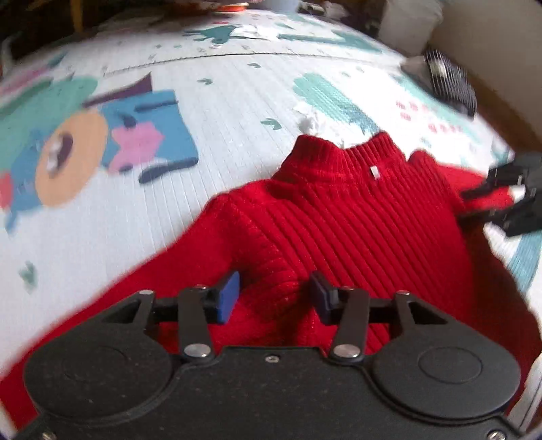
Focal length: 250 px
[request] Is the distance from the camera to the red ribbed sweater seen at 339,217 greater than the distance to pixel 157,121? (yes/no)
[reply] no
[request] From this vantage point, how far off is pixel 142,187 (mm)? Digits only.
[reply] 199
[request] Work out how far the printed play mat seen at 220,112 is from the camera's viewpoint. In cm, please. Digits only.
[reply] 28.2
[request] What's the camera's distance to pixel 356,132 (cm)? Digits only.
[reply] 30.9
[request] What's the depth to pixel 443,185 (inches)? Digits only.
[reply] 9.8
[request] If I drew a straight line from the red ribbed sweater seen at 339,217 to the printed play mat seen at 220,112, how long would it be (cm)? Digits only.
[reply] 19.4
